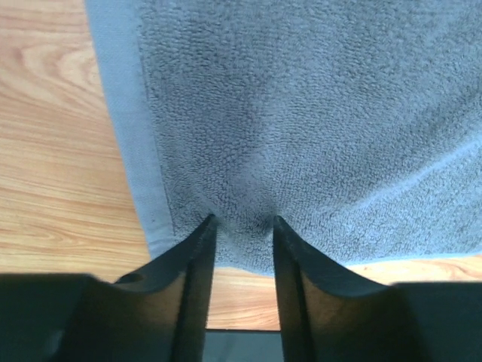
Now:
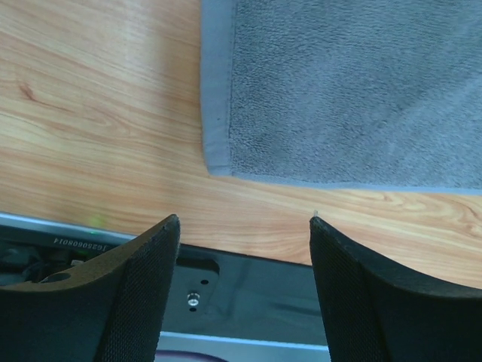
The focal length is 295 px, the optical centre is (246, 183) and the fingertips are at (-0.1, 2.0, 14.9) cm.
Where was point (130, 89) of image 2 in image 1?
[67, 205]
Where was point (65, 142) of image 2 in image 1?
[8, 257]
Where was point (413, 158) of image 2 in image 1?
[375, 234]
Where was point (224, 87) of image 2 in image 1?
[157, 191]
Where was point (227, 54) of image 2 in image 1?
[152, 162]
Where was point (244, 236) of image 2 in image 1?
[220, 314]
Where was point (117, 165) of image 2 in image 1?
[70, 270]
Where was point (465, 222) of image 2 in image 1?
[455, 278]
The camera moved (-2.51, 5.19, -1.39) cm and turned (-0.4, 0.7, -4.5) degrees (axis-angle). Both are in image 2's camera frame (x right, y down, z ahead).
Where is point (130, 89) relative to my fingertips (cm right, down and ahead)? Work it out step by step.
In image 1: (67, 205)
Lens distortion: small
Corrected for the turn = (67, 205) rotated by (0.4, -0.7, 4.5) degrees = (61, 189)
Shift in y = 189 − 89 = 100 px
Pixels from centre = 189 − 183 = 6 px
Depth = (focal length × move down − pixels from centre × move ahead) ÷ shift = (295 × 5.19 − 6 × (-1.39)) ÷ 100 = (1531.05 − (-8.34)) ÷ 100 = 1539.39 ÷ 100 = 15.4 cm
Right of the camera = (x − centre x) × depth ÷ focal length = (130 − 246) × 15.4 ÷ 295 = -6.1 cm
Down from the camera = (y − centre y) × depth ÷ focal length = (89 − 183) × 15.4 ÷ 295 = -4.9 cm
Offset = (right, down, depth) − fingertips = (-6.1, -4.9, 15.4) − (-0.1, 2.0, 14.9) = (-6.0, -6.9, 0.5) cm
Between the fingers? no
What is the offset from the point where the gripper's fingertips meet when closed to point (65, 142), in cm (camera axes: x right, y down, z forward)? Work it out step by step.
In image 1: (8, 257)
Lens distortion: small
Corrected for the turn = (8, 257) rotated by (0.4, -0.7, 4.5) degrees = (-3, 236)
Shift in y = 236 − 142 = 94 px
Pixels from centre = 236 − 183 = 53 px
Depth = (focal length × move down − pixels from centre × move ahead) ÷ shift = (295 × 5.19 − 53 × (-1.39)) ÷ 94 = (1531.05 − (-73.67)) ÷ 94 = 1604.72 ÷ 94 = 17.1 cm
Right of the camera ≈ -10.7 cm
Down from the camera ≈ -2.4 cm
Offset = (right, down, depth) − fingertips = (-10.7, -2.4, 17.1) − (-0.1, 2.0, 14.9) = (-10.6, -4.4, 2.2) cm
Between the fingers? no
